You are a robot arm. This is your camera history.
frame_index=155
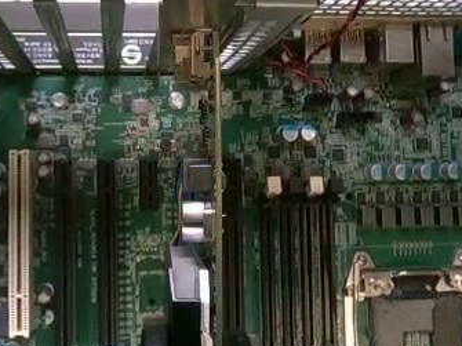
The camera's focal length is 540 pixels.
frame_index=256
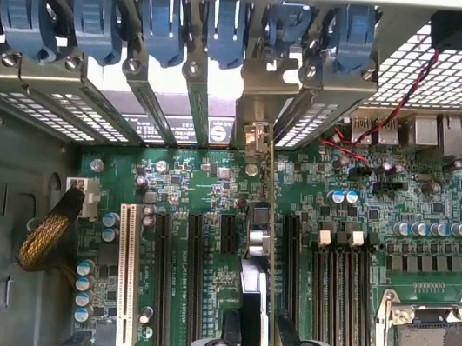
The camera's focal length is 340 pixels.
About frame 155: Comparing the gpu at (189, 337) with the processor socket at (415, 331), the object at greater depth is the processor socket.
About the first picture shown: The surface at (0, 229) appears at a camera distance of 25.0 cm.
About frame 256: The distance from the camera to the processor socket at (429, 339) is 21.7 cm.
